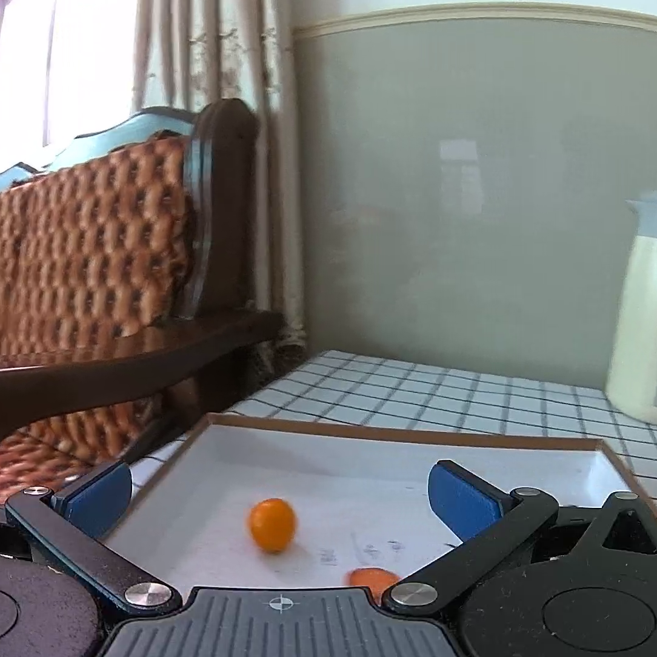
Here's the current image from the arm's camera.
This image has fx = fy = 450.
From the viewpoint of this photo, the small orange fruit at (271, 525) is 27 cm away.
From the viewpoint of this photo, the wooden sofa at (52, 300) is 73 cm away.
From the viewpoint of this photo, the shallow white cardboard tray at (403, 436) is 34 cm away.
Measured across, the small orange fruit at (271, 525) comes to 3 cm.
